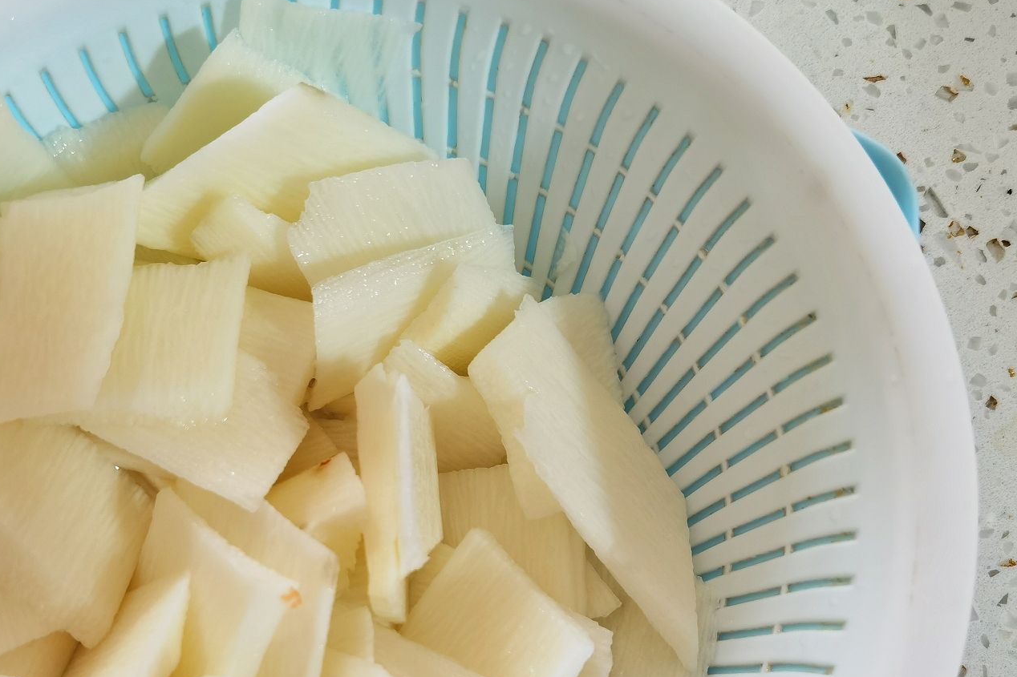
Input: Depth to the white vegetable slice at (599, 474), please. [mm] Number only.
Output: 263
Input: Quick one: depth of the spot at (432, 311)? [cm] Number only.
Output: 26.7
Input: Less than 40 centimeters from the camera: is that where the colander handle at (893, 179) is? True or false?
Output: true
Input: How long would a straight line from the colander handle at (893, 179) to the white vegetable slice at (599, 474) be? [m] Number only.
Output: 0.080
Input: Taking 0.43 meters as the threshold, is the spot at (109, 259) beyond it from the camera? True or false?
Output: false
